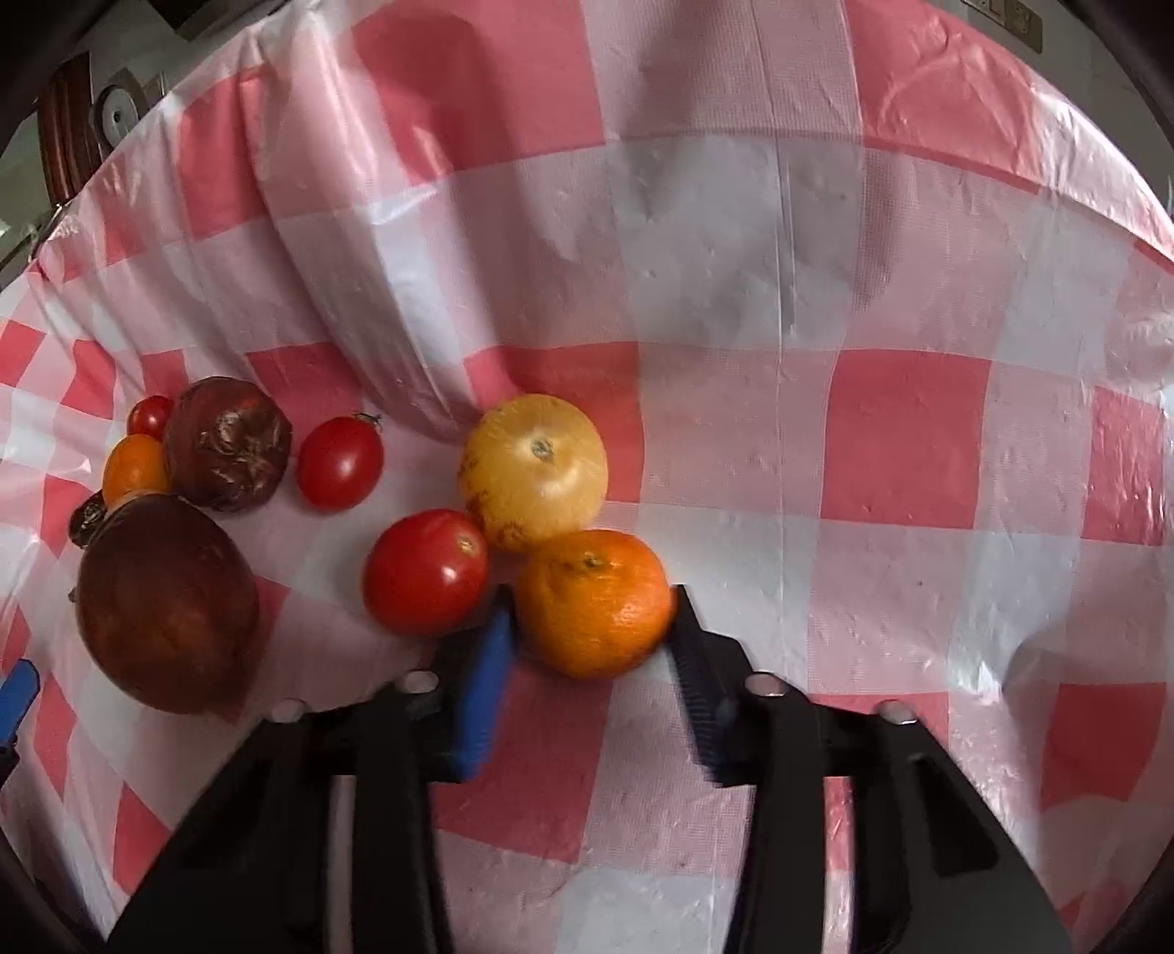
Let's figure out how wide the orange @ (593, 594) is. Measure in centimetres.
3.7 centimetres
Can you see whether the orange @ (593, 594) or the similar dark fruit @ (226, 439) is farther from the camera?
the similar dark fruit
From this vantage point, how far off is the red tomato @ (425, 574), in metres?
0.105 metres
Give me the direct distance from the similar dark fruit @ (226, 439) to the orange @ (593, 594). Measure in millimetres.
139 millimetres
